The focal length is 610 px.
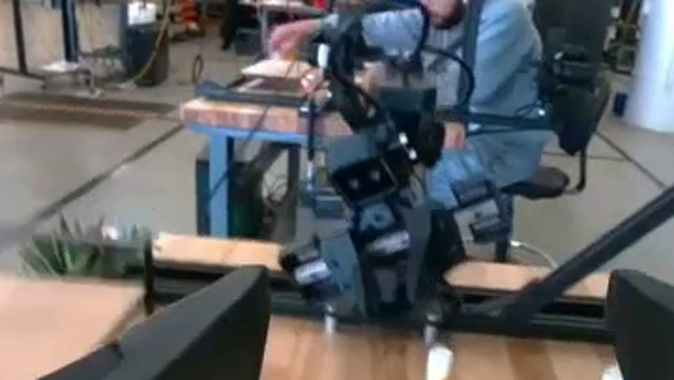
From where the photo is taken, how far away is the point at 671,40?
445.5cm

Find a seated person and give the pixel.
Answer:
(508, 57)

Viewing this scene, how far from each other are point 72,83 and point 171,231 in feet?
10.74

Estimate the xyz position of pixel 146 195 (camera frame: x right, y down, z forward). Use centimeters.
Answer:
(-102.1, 3.1, 340.3)

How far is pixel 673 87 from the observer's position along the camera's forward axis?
179.45 inches

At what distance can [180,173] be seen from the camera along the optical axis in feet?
12.37

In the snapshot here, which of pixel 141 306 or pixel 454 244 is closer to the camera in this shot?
pixel 141 306

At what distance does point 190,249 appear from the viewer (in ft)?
2.67

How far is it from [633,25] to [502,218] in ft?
17.00

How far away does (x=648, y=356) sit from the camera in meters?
0.09

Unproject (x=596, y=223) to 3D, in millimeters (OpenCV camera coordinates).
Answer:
(1385, 180, 3118)

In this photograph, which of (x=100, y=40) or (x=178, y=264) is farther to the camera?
(x=100, y=40)

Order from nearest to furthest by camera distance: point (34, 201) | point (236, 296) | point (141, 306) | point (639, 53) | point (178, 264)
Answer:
point (236, 296) < point (141, 306) < point (178, 264) < point (34, 201) < point (639, 53)

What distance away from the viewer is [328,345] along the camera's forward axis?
0.62 metres

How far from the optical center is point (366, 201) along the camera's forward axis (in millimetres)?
468

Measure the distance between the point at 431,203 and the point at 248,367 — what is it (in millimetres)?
385

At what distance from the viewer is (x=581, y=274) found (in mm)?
612

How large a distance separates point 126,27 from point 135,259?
5131 millimetres
